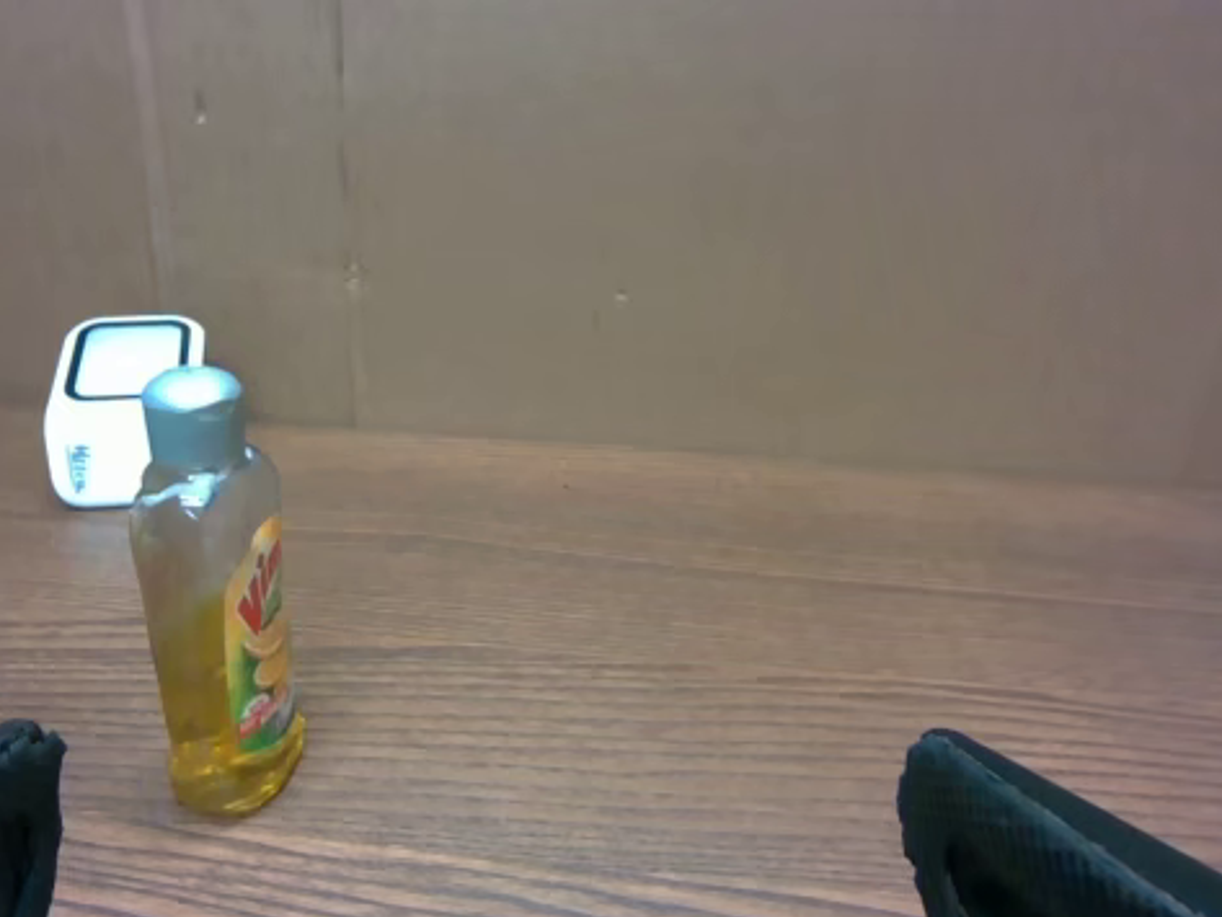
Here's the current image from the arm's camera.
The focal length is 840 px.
Prompt: How wide is the yellow bottle, for grasping purposes?
Response: 4.7cm

Prompt: checking depth order, the yellow bottle or the white barcode scanner nearer the camera?
Response: The yellow bottle

Prompt: How far is the white barcode scanner at (122, 350) to the yellow bottle at (207, 551)?
Response: 32.8cm

